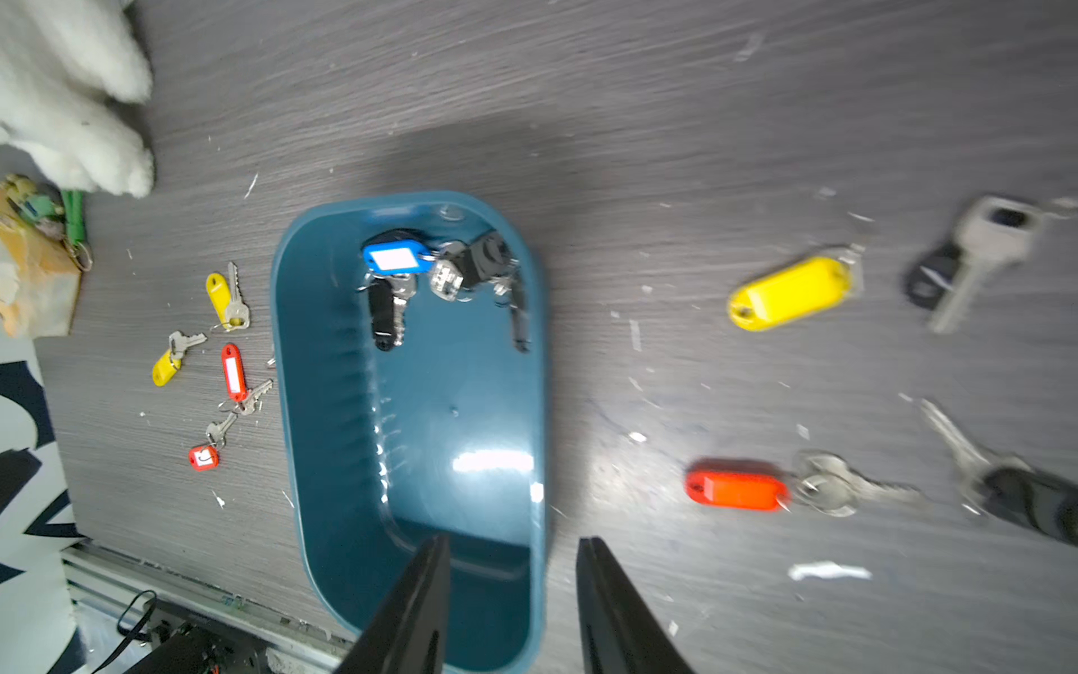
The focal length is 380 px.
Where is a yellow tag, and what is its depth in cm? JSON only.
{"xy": [810, 286], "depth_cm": 17.4}
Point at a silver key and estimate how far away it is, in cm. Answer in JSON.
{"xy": [237, 314], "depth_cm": 33.1}
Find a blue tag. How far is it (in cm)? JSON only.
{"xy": [391, 258], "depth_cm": 23.3}
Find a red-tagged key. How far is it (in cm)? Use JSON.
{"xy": [230, 356], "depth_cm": 34.7}
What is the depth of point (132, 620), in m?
0.48
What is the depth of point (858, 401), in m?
0.18
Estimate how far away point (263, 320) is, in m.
0.33
